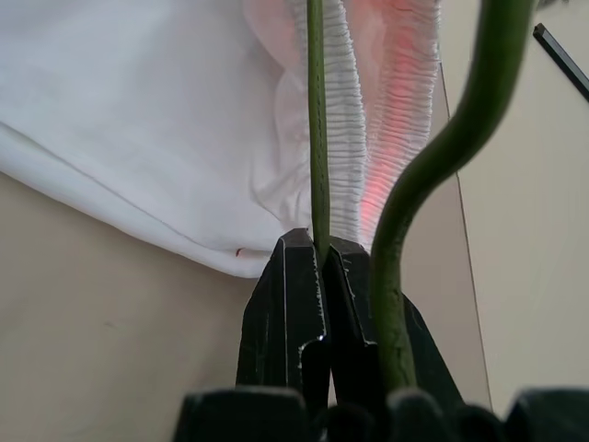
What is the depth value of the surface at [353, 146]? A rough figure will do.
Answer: approx. 11 centimeters
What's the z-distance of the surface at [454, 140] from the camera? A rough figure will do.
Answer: approx. 5 centimeters
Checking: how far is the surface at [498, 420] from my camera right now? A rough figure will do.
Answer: approx. 5 centimeters
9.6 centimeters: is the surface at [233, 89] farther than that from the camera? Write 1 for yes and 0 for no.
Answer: 1
